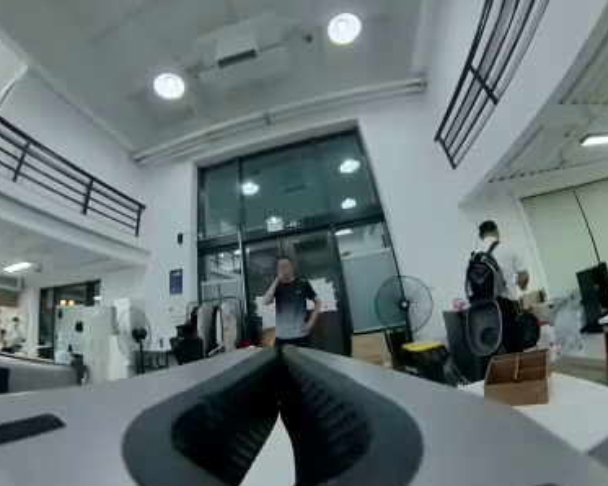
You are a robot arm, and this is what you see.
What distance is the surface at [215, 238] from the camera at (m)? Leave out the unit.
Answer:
4.97
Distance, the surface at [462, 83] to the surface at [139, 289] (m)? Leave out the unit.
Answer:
7.03
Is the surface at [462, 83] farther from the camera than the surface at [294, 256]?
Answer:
no
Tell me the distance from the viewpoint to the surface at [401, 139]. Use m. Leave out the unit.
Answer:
4.56
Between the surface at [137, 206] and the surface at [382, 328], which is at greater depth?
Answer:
surface at [137, 206]
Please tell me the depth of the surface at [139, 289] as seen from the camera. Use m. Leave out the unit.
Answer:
4.62
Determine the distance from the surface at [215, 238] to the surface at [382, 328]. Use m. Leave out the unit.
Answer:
3.64
